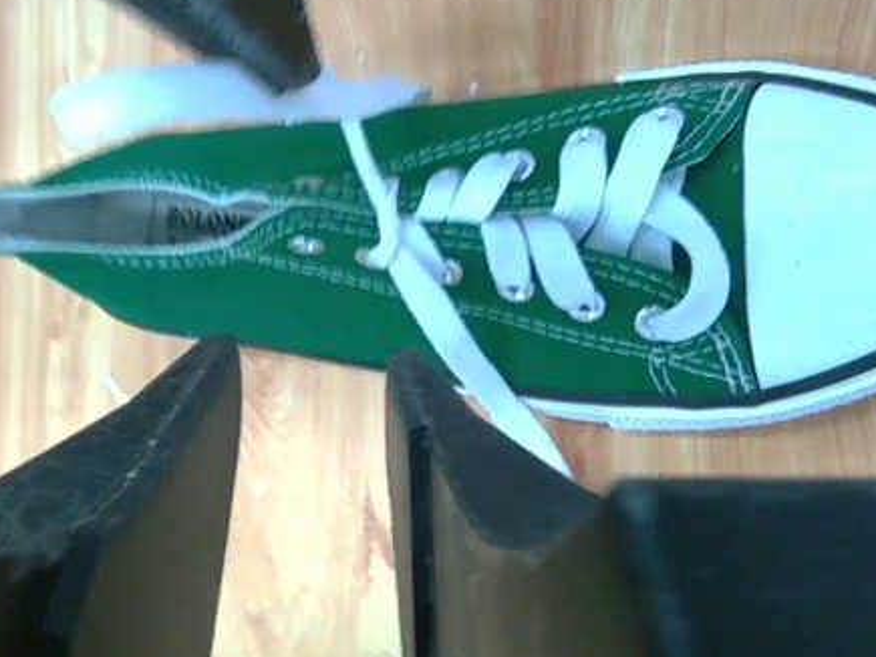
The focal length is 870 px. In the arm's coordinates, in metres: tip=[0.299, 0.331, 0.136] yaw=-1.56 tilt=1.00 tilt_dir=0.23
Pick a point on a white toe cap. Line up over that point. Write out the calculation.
White toe cap: pixel (864, 204)
Going straight down, the gripper lands at: (458, 347)
Gap right in the image ≈ 0.101 m
Gap up in the image ≈ 0.031 m
Image right, in the arm's axes = (cos(yaw), sin(yaw)) = (cos(-1.56), sin(-1.56)) = (0.011, -1.000)
Image up, in the arm's axes = (-sin(yaw), cos(yaw)) = (1.000, 0.011)
Move = gap right × image right + gap up × image up = 0.101 × (0.011, -1.000) + 0.031 × (1.000, 0.011) = (0.032, -0.101) m
New position = tip + move = (0.299, 0.331) + (0.032, -0.101) = (0.331, 0.230) m
Distance to move = √(0.032² + (-0.101)²) = 0.106 m
Lined up to begin with (within 0.02 m)? 0.106 ≥ 0.02, so no
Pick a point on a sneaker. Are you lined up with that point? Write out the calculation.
Sneaker: pixel (687, 248)
Going straight down, the gripper lands at: (458, 347)
Gap right in the image ≈ 0.064 m
Gap up in the image ≈ 0.022 m
Image right, in the arm's axes = (cos(yaw), sin(yaw)) = (cos(-1.56), sin(-1.56)) = (0.011, -1.000)
Image up, in the arm's axes = (-sin(yaw), cos(yaw)) = (1.000, 0.011)
Move = gap right × image right + gap up × image up = 0.064 × (0.011, -1.000) + 0.022 × (1.000, 0.011) = (0.023, -0.064) m
New position = tip + move = (0.299, 0.331) + (0.023, -0.064) = (0.322, 0.267) m
Distance to move = √(0.023² + (-0.064)²) = 0.068 m
Lined up (within 0.02 m)? 0.068 ≥ 0.02, so no
